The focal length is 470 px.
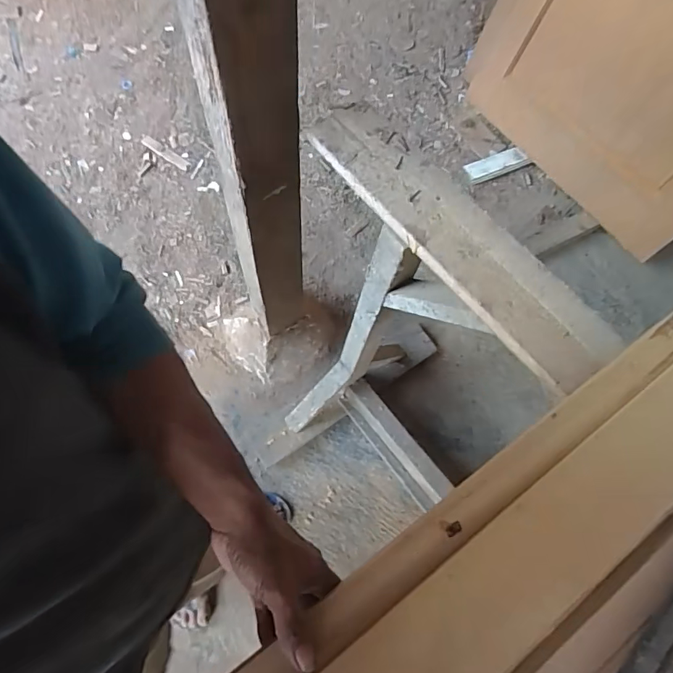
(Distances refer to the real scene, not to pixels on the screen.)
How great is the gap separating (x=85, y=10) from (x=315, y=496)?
2.024 metres

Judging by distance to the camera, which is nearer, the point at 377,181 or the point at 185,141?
the point at 377,181

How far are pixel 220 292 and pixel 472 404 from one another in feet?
2.683

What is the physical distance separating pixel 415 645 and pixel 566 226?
5.303ft

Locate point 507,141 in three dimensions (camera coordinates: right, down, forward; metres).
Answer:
(0.648, -0.739, 1.781)

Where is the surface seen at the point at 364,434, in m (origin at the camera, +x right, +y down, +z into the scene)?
(0.078, 0.273, 1.309)

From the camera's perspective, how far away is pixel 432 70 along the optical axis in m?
1.862

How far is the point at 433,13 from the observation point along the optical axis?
1971 millimetres

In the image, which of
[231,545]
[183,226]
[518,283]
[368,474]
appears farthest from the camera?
[183,226]

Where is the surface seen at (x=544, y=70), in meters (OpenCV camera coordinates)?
(0.740, -0.944, 1.667)

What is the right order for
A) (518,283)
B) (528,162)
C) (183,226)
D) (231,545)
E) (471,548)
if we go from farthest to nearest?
(528,162)
(183,226)
(518,283)
(471,548)
(231,545)

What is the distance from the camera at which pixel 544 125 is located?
173.6 cm

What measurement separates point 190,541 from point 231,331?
890 millimetres

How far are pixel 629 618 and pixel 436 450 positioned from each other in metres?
0.992

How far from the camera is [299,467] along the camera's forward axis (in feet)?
4.210

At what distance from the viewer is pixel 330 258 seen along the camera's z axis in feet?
5.014

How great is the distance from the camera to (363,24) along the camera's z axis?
1934mm

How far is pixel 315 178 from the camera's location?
5.216 feet

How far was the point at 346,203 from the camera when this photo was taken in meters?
1.570

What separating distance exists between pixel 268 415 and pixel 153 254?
611mm

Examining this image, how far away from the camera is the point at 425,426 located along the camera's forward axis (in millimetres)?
1398

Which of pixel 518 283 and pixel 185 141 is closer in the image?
pixel 518 283

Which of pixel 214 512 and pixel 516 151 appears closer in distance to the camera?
pixel 214 512
